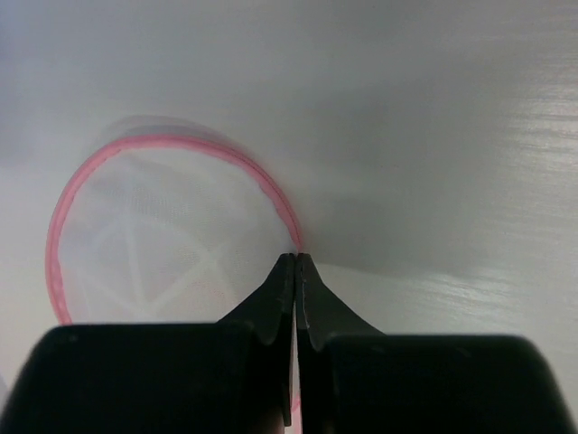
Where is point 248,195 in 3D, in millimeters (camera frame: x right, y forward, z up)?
(-19, 146, 9)

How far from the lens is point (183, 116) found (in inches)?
5.67

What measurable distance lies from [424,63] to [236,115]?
2.67 inches

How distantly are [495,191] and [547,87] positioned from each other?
0.03 metres

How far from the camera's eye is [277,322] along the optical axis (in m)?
0.08

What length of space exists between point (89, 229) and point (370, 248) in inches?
6.55

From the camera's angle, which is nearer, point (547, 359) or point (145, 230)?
point (547, 359)

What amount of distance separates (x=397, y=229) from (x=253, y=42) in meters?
0.08

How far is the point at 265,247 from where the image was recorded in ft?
0.50

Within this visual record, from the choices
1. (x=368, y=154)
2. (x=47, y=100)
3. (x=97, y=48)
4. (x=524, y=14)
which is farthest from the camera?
(x=47, y=100)

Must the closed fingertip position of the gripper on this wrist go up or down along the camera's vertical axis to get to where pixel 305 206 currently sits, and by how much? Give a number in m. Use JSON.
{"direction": "up", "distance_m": 0.023}

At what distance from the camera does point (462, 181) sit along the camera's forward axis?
108 mm

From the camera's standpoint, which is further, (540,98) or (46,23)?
(46,23)

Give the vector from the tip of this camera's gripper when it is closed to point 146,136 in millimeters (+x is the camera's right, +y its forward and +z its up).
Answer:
(-67, 8, 56)

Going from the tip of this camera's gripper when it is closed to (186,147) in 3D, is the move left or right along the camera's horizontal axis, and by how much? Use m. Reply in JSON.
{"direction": "left", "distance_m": 0.047}

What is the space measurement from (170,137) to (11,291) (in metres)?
0.27

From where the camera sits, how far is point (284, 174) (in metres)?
0.14

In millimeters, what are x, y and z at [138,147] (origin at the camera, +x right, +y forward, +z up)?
(-72, 163, 32)

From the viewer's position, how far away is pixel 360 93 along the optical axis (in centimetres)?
11.1

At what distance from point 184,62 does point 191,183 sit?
0.163 feet

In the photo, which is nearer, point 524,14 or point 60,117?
point 524,14

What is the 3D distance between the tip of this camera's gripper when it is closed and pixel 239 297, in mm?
36

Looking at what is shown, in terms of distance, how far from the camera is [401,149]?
112mm

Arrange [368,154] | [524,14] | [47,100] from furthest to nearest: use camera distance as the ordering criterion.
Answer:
[47,100], [368,154], [524,14]

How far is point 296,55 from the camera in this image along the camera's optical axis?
0.375 ft

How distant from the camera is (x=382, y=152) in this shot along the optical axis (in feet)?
0.38

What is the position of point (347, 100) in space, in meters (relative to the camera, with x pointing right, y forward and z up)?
(0.017, 0.113, 0.038)
